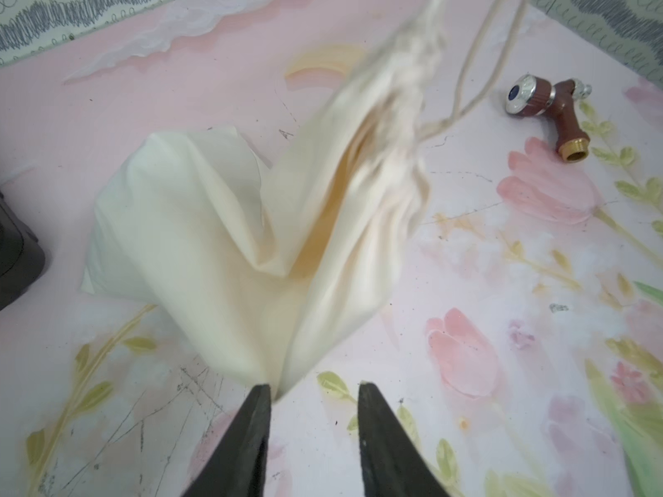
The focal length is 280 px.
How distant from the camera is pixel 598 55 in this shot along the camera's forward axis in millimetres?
411

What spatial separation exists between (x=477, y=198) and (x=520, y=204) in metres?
0.045

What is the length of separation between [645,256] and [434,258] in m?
0.215

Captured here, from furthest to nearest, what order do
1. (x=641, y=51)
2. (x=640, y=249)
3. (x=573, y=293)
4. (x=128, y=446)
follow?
(x=641, y=51)
(x=640, y=249)
(x=573, y=293)
(x=128, y=446)

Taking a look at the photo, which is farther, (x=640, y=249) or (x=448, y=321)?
(x=640, y=249)

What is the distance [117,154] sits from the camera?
277 mm

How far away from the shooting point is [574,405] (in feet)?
0.791

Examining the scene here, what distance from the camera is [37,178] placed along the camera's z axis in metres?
0.258

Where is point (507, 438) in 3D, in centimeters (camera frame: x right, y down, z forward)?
(13.5, 13.7, 22.7)

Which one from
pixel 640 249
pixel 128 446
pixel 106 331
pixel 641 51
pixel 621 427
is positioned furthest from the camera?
pixel 641 51

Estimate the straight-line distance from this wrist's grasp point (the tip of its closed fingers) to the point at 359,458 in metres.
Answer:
0.151

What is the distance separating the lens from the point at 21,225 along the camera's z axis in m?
0.218

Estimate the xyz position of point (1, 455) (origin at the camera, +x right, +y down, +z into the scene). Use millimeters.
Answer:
(-234, 137, 185)

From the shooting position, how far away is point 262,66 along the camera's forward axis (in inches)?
13.47

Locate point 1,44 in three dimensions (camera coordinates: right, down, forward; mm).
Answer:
(-406, -236, 311)

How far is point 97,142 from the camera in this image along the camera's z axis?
0.280m

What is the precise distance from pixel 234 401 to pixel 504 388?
217 mm

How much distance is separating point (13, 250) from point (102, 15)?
351 mm

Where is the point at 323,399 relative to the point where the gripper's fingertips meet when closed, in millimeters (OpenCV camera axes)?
(-1, 62, 124)

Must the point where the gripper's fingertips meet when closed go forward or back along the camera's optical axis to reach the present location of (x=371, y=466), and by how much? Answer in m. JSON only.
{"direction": "back", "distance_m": 0.019}

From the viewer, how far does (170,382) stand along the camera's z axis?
0.212 m

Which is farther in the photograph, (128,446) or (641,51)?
(641,51)

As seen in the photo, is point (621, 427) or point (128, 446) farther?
point (621, 427)

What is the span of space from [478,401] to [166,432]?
0.792 feet

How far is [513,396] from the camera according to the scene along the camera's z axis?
23.8 centimetres

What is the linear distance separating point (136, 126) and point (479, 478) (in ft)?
1.435

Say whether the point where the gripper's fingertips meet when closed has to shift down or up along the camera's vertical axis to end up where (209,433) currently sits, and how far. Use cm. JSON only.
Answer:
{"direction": "down", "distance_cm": 8.0}
